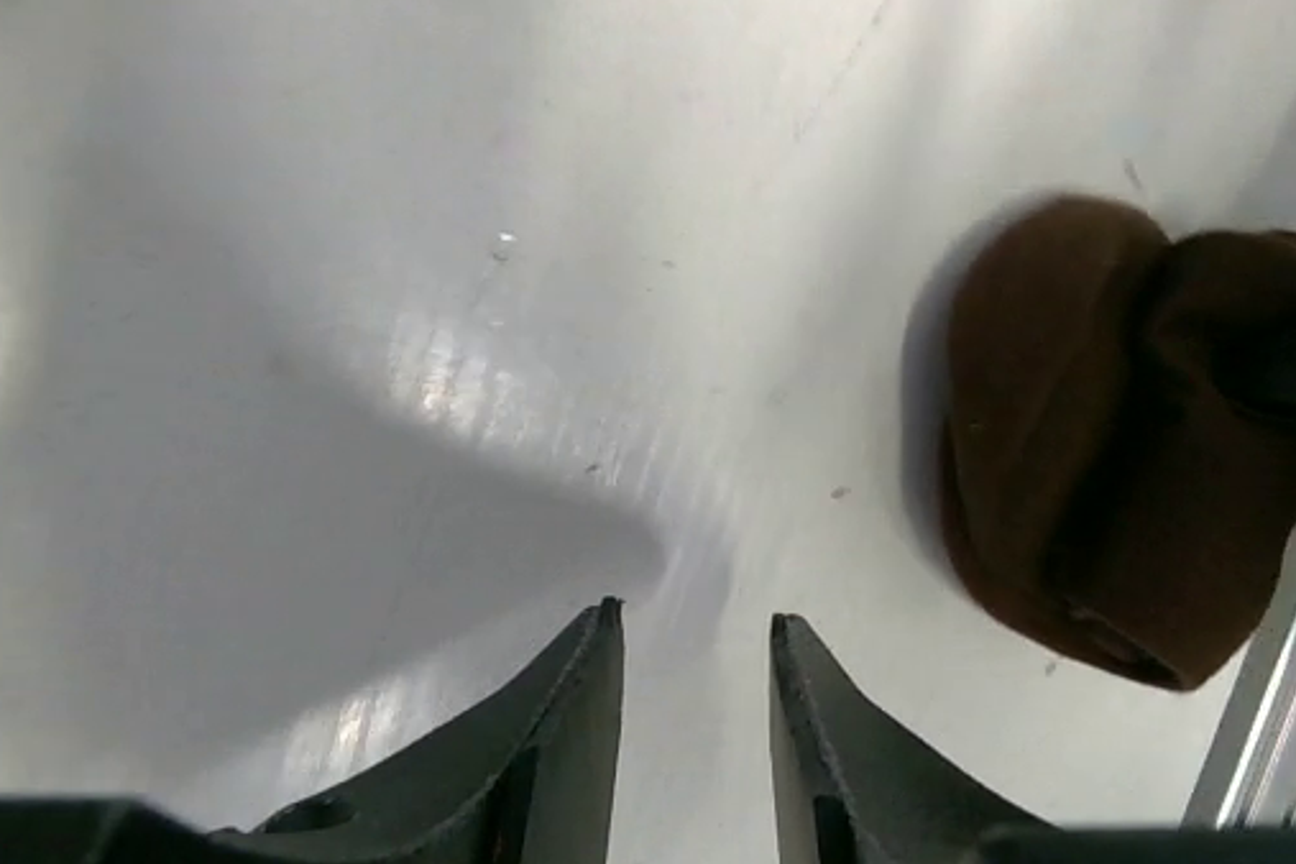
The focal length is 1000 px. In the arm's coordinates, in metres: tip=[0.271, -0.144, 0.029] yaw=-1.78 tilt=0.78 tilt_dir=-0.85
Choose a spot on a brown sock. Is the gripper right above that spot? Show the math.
Brown sock: at (1123, 512)
Going straight down, the gripper lands at: (629, 583)
Error right in the image: about 0.101 m
Error up in the image: about 0.003 m
Image right, in the arm's axes = (cos(yaw), sin(yaw)) = (cos(-1.78), sin(-1.78)) = (-0.208, -0.978)
Image up, in the arm's axes = (-sin(yaw), cos(yaw)) = (0.978, -0.208)
Move = error right * image right + error up * image up = 0.101 * (-0.208, -0.978) + 0.003 * (0.978, -0.208) = (-0.018, -0.099) m
New position = tip + move = (0.271, -0.144) + (-0.018, -0.099) = (0.253, -0.243) m
Length of the move = sqrt((-0.018)^2 + (-0.099)^2) = 0.101 m
Lined up (within 0.02 m)? 0.101 >= 0.02, so no
